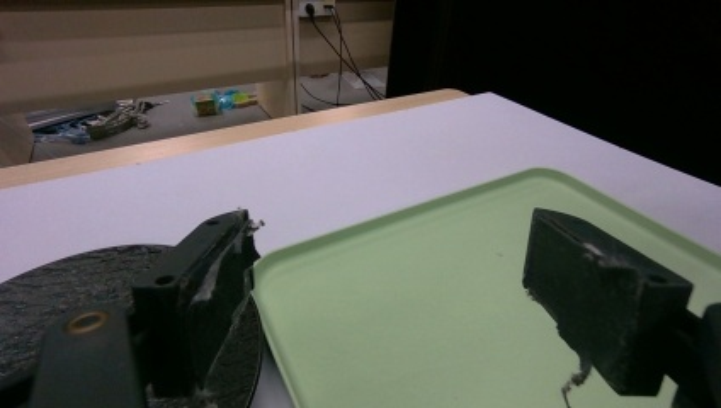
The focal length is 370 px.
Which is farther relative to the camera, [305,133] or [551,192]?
[305,133]

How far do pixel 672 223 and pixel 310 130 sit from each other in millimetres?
447

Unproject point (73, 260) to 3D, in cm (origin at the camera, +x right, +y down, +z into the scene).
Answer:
(-21.8, 4.3, 27.8)

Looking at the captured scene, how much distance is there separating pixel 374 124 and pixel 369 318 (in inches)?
13.66

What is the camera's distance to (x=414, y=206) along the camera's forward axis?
0.370 m

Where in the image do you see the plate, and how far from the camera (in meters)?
[51,288], 0.264 meters

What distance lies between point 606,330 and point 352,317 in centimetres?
22.0

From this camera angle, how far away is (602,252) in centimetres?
7.1

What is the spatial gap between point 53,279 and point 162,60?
4.623 feet

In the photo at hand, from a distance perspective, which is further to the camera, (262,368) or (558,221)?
(262,368)

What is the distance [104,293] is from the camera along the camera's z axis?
267mm

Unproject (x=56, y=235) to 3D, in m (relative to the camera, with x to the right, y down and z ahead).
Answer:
(-0.275, 0.028, 0.331)

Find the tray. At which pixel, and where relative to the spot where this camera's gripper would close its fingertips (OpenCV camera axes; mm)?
(408,288), offset (30, 61, 187)

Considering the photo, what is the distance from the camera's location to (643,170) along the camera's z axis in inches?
19.10

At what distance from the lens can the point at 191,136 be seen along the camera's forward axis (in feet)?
1.806

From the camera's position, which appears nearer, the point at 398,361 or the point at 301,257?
the point at 398,361

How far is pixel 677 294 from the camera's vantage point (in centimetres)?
6.1

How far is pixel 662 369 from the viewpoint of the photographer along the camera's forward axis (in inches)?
2.57

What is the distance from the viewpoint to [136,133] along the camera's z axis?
2.026 meters
